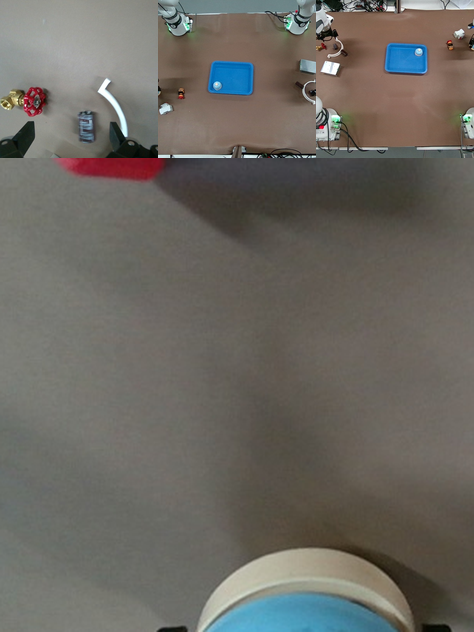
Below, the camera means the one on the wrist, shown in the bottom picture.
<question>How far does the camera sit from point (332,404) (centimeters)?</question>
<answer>14.2 cm</answer>
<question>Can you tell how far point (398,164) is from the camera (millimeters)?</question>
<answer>123 mm</answer>
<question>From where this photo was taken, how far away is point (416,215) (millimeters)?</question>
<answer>124 mm</answer>
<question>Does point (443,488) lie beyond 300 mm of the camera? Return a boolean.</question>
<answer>false</answer>
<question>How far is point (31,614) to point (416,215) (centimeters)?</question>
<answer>15.8 cm</answer>
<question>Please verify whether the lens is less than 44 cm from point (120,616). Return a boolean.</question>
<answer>true</answer>
